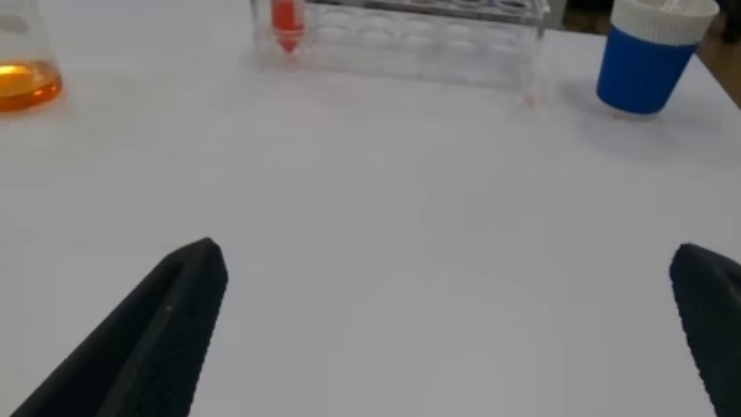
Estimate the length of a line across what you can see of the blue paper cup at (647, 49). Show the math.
Real span ≈ 6.4 cm
Edge pixels: (607, 41), (689, 58)
Span in the image = √((689 - 607)² + (58 - 41)²) = 84 px
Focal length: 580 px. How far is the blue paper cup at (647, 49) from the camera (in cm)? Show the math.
Depth = focal length · real span / span in the image = 580 · 6.4 / 84 = 44.2 cm
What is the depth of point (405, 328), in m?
0.300
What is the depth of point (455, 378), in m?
0.280
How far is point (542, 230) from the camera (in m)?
0.370
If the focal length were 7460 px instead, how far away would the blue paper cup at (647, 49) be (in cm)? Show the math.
Depth = focal length · real span / span in the image = 7460 · 6.4 / 84 = 568.4 cm
